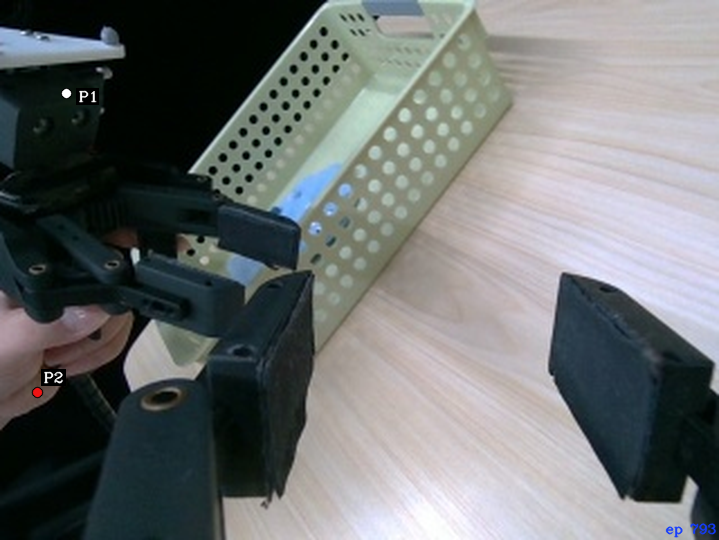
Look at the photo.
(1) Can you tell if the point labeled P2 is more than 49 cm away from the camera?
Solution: nope
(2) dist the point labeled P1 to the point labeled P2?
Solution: 14.8 cm
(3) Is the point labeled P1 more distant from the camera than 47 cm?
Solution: nope
